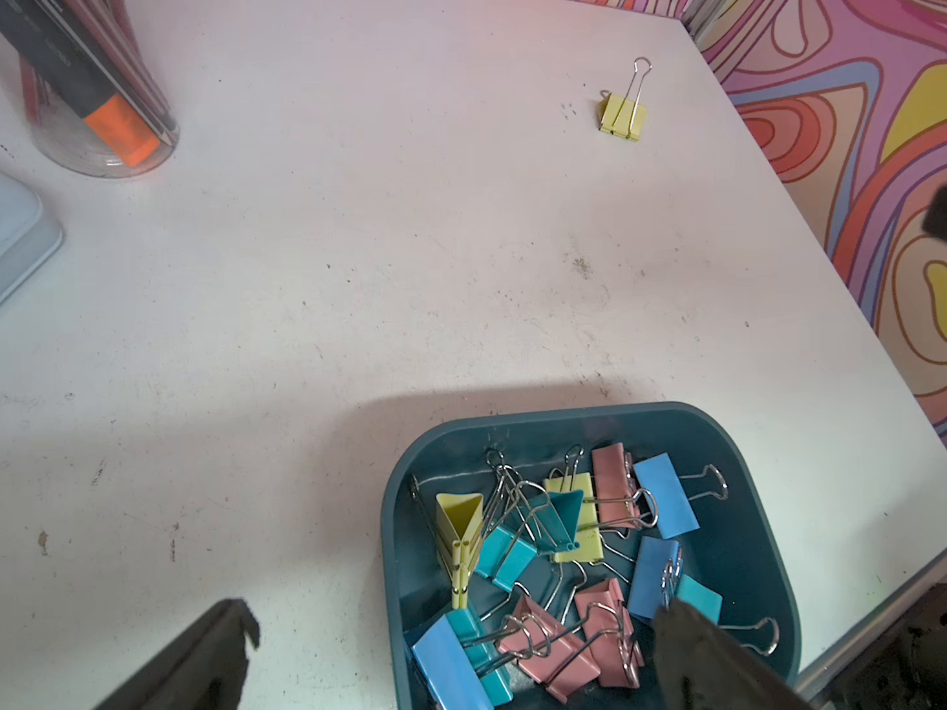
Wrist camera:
By how much should the gripper move forward to bring its tips level with the box at pixel <457, 610>? Answer: About 9 centimetres
